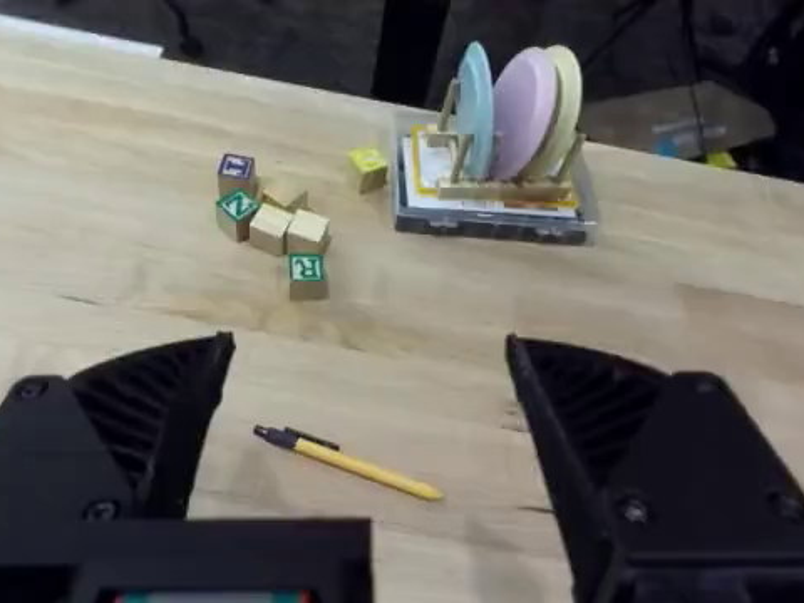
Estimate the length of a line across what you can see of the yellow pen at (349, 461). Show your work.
Real size ≈ 14.6 cm
Opposite edges: (257, 427), (442, 495)
Size in the image = √((442 − 257)² + (495 − 427)²) = 197 px
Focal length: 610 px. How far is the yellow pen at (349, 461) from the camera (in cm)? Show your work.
Distance from the camera = focal length × real size / size in the image = 610 × 14.6 / 197 = 45.2 cm
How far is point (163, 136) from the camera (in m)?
0.616
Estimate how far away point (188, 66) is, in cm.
67.9
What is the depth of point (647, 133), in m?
1.987
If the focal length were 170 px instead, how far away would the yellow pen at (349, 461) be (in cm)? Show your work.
Distance from the camera = focal length × real size / size in the image = 170 × 14.6 / 197 = 12.6 cm
